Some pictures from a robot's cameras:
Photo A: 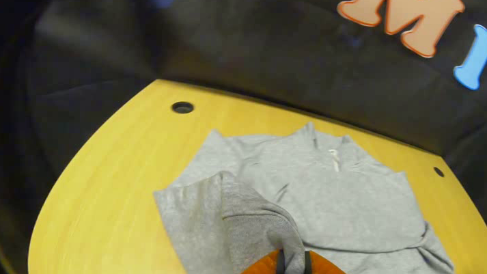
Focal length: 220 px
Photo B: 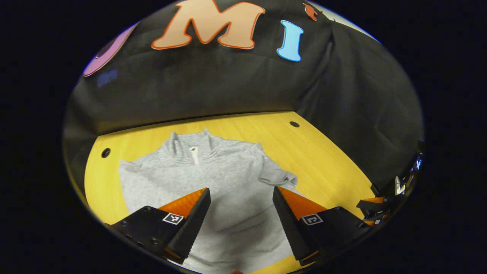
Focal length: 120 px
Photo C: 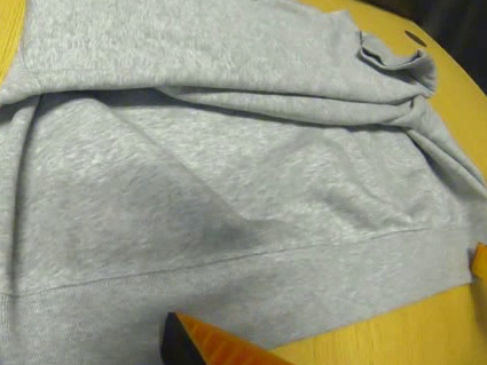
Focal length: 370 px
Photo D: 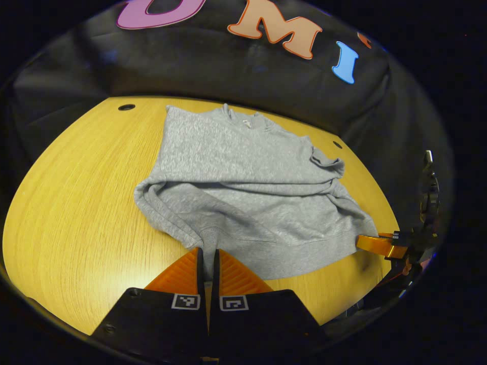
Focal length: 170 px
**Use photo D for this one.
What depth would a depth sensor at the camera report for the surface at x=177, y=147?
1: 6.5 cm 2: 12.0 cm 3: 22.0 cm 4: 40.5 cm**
3

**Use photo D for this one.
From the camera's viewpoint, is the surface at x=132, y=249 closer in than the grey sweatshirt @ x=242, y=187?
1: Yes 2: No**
1

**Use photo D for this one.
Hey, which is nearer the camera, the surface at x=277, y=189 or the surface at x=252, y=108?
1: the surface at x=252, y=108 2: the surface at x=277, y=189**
2

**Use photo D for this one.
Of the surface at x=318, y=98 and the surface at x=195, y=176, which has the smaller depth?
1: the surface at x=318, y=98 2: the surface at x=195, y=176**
2

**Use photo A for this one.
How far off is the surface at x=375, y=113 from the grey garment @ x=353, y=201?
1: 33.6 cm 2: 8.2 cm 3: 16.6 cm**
1

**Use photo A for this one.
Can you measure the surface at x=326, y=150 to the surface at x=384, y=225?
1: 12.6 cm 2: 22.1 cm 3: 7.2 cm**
2

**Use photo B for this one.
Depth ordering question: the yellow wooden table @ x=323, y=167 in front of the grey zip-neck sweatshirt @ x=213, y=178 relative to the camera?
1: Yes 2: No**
2

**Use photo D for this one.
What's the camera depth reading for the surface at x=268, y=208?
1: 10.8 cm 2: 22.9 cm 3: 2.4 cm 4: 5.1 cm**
2

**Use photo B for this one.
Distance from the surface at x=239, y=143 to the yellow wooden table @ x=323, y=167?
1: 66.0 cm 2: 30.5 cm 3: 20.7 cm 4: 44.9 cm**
2

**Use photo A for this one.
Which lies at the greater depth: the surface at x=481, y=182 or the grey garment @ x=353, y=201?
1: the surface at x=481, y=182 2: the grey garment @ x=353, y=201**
1

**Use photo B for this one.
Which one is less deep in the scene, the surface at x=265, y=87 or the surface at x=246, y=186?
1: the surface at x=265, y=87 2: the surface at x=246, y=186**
2

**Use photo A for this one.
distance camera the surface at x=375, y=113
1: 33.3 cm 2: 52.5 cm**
2

